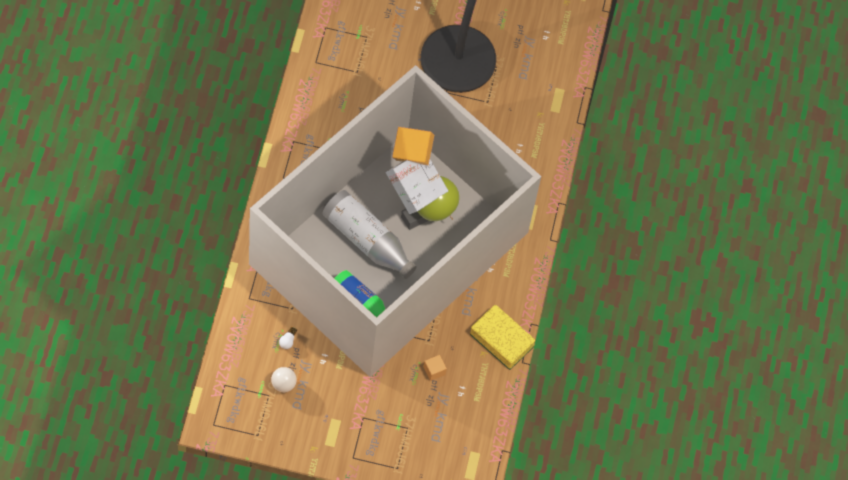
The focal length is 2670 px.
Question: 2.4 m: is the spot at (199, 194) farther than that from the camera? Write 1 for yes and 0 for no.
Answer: 1

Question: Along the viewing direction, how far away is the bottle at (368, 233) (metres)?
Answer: 4.65 m.

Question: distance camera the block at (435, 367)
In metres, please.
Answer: 4.59 m.

